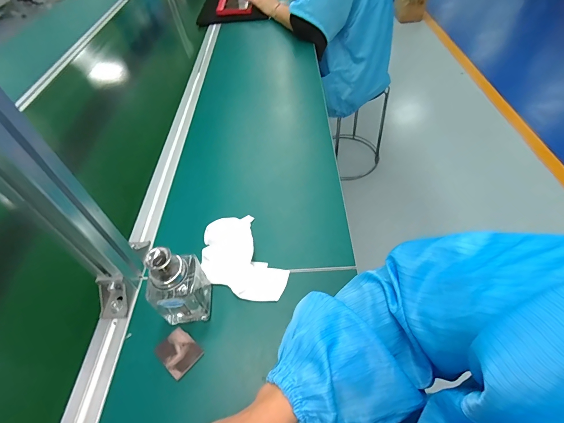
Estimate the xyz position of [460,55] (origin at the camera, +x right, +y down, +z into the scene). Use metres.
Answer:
(1.193, -1.043, 2.072)

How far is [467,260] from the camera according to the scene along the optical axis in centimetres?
27.3

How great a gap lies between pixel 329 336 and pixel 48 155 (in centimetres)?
31.5

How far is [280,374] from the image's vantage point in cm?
30.3

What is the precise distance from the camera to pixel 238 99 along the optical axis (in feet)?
4.051

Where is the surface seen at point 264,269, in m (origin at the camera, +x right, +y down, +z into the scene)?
(-0.024, 0.078, 0.417)

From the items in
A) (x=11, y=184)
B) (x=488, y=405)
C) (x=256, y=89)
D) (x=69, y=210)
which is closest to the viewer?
(x=488, y=405)

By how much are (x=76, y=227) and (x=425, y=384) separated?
1.263ft

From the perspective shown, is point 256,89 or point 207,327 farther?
point 256,89

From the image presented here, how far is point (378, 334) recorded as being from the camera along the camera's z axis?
1.030ft

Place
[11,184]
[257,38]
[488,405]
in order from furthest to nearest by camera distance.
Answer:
[257,38]
[11,184]
[488,405]

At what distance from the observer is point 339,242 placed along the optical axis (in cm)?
154.7

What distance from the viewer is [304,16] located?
83.4 cm

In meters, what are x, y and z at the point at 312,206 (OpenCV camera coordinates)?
(0.147, -0.025, 1.518)

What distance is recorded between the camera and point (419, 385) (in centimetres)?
30.9

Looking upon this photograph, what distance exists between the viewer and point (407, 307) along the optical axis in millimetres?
299

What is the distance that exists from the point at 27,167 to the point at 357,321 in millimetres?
333

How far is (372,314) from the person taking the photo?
324 mm

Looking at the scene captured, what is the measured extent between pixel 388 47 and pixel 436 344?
3.514 feet

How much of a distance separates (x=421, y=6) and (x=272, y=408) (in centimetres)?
283.0

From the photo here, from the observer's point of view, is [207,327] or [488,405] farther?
[207,327]

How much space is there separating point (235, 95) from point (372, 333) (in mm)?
1114
